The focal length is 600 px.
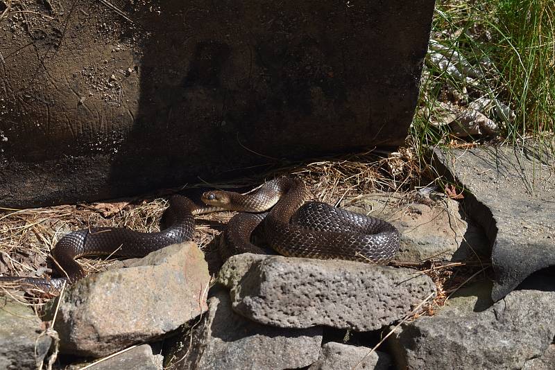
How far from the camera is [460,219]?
15.6 feet

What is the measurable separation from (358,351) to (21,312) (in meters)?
2.13

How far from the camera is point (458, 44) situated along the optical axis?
5691 mm

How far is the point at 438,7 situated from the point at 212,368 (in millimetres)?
4255

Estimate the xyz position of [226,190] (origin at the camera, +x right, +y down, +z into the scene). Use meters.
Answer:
(-0.46, 0.05, 5.44)

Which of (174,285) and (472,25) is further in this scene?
(472,25)

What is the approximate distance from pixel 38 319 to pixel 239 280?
1.24 metres

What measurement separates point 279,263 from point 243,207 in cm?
171

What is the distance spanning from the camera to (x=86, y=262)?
4727 mm

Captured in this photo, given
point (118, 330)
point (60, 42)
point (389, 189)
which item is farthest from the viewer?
point (389, 189)

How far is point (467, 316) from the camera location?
155 inches

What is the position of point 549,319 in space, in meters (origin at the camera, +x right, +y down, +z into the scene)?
(1.78, 0.88, 3.93)

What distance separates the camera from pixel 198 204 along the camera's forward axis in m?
5.25

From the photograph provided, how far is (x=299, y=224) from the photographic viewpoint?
4.81 metres

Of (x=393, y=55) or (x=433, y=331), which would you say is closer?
(x=433, y=331)

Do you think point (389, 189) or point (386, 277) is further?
point (389, 189)

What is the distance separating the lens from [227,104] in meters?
4.93

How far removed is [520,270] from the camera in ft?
13.1

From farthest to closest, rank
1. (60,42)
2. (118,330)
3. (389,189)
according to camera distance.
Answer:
(389,189), (60,42), (118,330)

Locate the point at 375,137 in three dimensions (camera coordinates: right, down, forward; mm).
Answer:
(873, -422, 5348)

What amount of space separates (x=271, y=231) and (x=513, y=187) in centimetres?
202

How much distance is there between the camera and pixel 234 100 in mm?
4922

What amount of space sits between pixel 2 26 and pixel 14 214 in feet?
5.08
